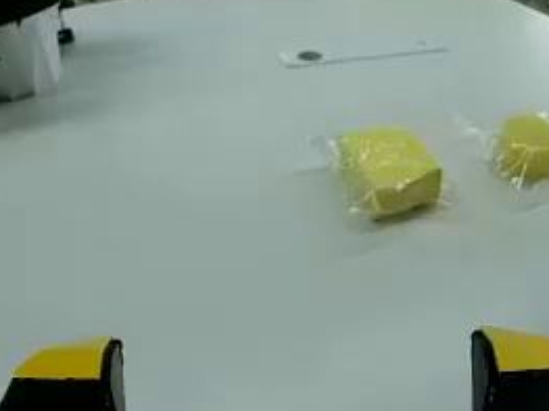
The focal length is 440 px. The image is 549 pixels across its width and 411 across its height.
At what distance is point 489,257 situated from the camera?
1.126 ft

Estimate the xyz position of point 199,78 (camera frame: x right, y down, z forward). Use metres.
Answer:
(-0.114, -0.187, 0.632)

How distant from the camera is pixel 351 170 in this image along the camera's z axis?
1.328 feet

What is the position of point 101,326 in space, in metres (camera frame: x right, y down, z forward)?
(-0.131, 0.095, 0.311)

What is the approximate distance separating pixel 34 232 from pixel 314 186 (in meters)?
0.280

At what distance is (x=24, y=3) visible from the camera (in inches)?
20.15

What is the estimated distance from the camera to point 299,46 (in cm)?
71.0

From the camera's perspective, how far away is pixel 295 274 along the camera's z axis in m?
0.349

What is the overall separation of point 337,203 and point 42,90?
0.515 meters

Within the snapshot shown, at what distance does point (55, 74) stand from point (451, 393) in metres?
0.699

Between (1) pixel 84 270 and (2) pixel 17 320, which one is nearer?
(2) pixel 17 320

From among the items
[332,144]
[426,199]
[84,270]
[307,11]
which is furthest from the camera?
[307,11]

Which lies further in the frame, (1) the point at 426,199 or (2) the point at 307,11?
(2) the point at 307,11

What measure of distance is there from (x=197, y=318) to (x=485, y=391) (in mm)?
260

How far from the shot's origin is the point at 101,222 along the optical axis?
0.400 m

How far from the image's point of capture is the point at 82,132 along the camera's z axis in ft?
1.728

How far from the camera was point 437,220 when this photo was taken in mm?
385

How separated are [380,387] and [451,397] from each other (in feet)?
0.157

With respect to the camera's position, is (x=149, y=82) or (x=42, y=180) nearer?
(x=42, y=180)

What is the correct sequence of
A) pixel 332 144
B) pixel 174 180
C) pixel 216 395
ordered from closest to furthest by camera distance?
pixel 216 395 < pixel 174 180 < pixel 332 144

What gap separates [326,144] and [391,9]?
1.907ft

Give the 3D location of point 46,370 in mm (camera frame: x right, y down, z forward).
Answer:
(-54, 41, 91)

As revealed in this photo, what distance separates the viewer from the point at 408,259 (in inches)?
13.87
